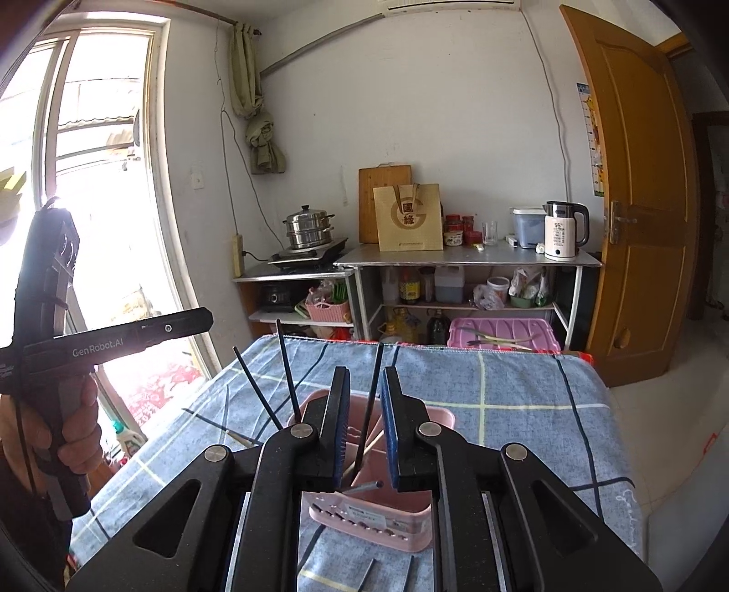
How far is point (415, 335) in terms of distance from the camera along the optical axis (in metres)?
1.64

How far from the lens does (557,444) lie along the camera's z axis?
280 mm

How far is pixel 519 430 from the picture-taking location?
32.7 cm

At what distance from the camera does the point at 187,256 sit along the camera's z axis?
1183mm

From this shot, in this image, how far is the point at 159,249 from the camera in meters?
1.15

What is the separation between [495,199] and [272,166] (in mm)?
1338

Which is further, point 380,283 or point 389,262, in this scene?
point 380,283

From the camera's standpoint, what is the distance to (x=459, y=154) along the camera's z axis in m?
1.27

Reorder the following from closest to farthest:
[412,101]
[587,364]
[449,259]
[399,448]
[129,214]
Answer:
[399,448], [587,364], [449,259], [412,101], [129,214]

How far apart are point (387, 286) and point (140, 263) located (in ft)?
11.20

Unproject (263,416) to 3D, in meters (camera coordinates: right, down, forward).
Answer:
(-0.168, 0.188, 0.432)

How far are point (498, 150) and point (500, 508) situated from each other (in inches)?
62.22

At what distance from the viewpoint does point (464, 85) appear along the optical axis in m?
1.08

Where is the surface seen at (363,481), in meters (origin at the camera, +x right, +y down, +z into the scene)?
(0.001, 0.161, 0.221)

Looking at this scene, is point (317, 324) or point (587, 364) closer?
point (587, 364)

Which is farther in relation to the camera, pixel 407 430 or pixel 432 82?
pixel 432 82

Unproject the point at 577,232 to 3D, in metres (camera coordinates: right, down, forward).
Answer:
(0.890, -0.304, 0.878)

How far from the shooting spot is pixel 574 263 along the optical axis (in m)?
0.87

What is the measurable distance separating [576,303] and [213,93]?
2.13m

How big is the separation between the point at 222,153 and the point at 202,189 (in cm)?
26.4

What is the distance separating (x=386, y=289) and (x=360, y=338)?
0.33 meters

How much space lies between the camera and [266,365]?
0.58 meters

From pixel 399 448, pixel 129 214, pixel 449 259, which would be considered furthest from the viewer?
pixel 129 214
